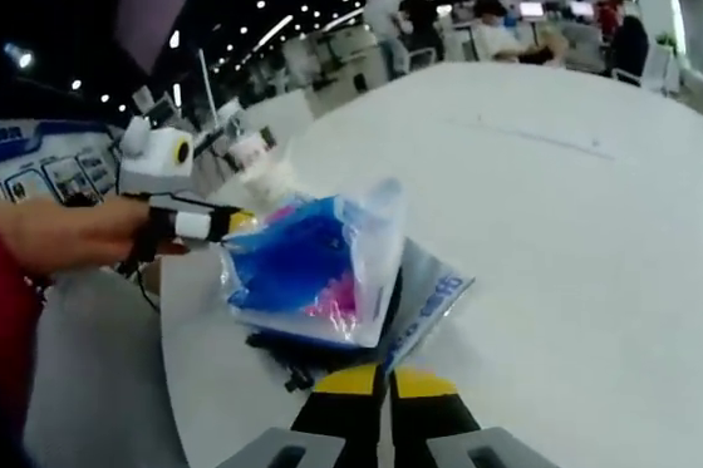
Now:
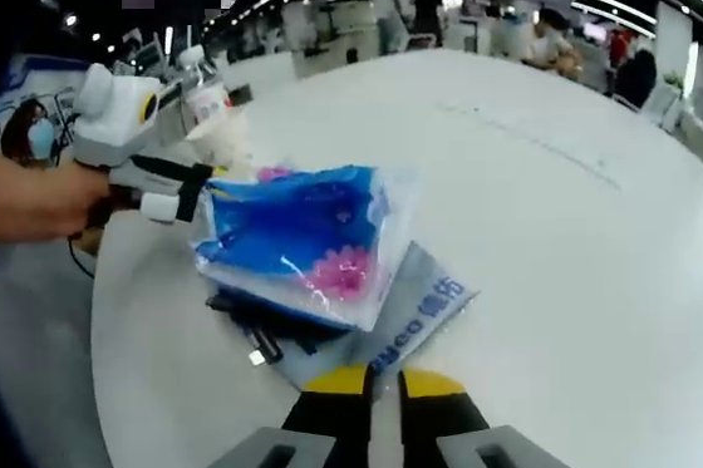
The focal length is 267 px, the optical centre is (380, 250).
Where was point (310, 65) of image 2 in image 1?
[323, 99]
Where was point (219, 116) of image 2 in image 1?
[262, 160]
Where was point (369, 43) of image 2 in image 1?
[374, 66]
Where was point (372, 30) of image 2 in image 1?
[374, 53]
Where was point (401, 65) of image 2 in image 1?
[407, 87]
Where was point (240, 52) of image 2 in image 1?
[250, 95]
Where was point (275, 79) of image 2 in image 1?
[293, 119]
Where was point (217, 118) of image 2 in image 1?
[262, 162]
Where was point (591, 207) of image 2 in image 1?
[584, 181]
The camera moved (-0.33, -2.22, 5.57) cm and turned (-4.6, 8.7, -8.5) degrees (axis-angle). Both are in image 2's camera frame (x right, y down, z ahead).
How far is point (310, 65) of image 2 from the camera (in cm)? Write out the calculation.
Match in image 1: (323, 99)
Lens distortion: too large to triangulate
Depth: about 374.5 cm
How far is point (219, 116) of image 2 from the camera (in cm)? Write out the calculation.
Match in image 1: (262, 160)
Lens distortion: too large to triangulate
Depth: about 23.5 cm
